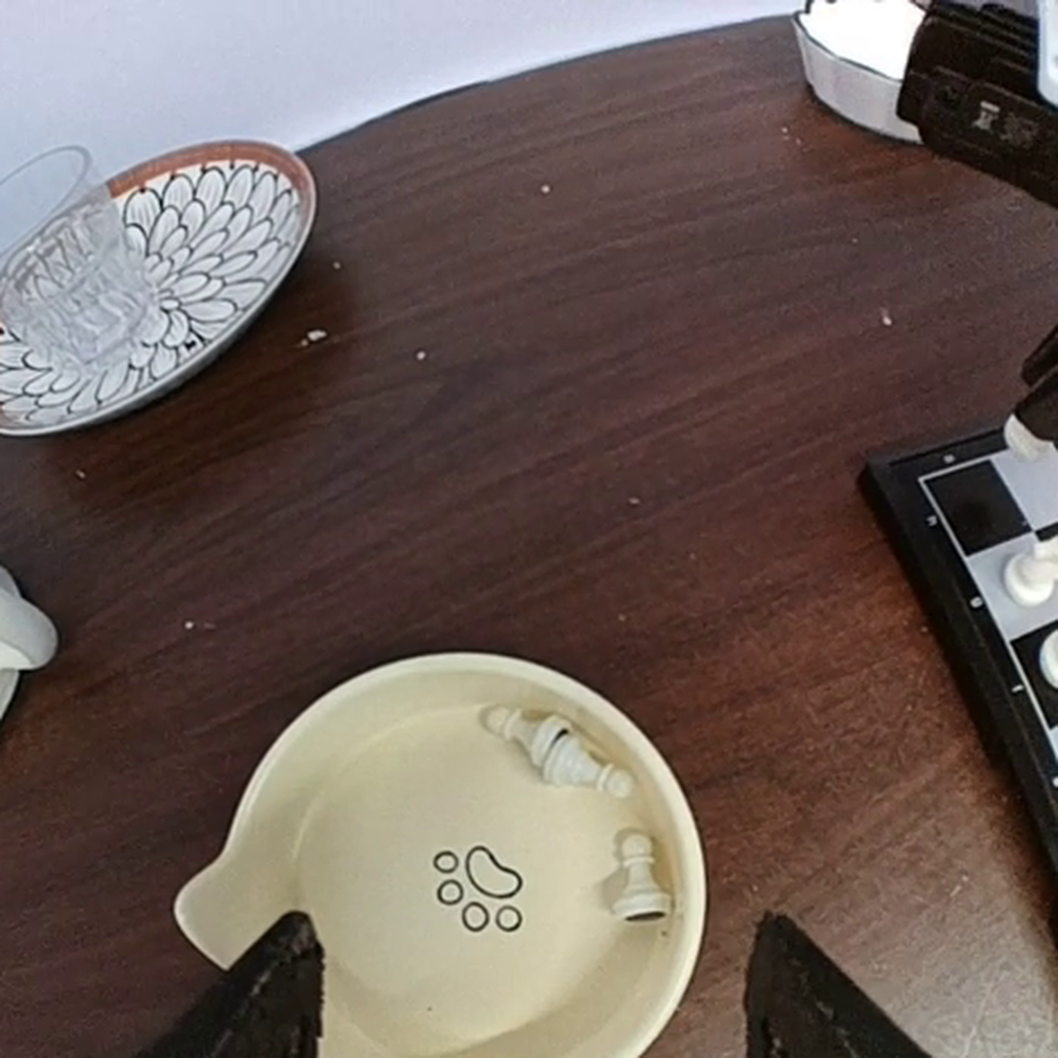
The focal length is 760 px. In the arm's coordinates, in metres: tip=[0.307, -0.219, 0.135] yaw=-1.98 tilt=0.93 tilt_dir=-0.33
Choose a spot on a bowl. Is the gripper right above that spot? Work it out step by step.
Bowl: at (486, 844)
Going straight down, the gripper lands at: (581, 951)
Error right in the picture ≈ -0.028 m
Error up in the picture ≈ 0.032 m
Picture right, in the arm's axes = (cos(yaw), sin(yaw)) = (cos(-1.98), sin(-1.98)) = (-0.398, -0.917)
Picture up, in the arm's axes = (-sin(yaw), cos(yaw)) = (0.917, -0.398)
Move = error right × picture right + error up × picture up = -0.028 × (-0.398, -0.917) + 0.032 × (0.917, -0.398) = (0.040, 0.013) m
Target = tip + move = (0.307, -0.219) + (0.040, 0.013) = (0.347, -0.206) m
Distance to move = √(0.040² + 0.013²) = 0.042 m
Lined up (within 0.02 m)? 0.042 ≥ 0.02, so no
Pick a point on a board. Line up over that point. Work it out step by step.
Board: at (962, 506)
Going straight down, the gripper lands at: (581, 951)
Error right in the picture ≈ 0.134 m
Error up in the picture ≈ 0.130 m
Picture right, in the arm's axes = (cos(yaw), sin(yaw)) = (cos(-1.98), sin(-1.98)) = (-0.398, -0.917)
Picture up, in the arm's axes = (-sin(yaw), cos(yaw)) = (0.917, -0.398)
Move = error right × picture right + error up × picture up = 0.134 × (-0.398, -0.917) + 0.130 × (0.917, -0.398) = (0.066, -0.175) m
Target = tip + move = (0.307, -0.219) + (0.066, -0.175) = (0.373, -0.394) m
Distance to move = √(0.066² + (-0.175)²) = 0.187 m
Already lined up (within 0.02 m)? 0.187 ≥ 0.02, so no
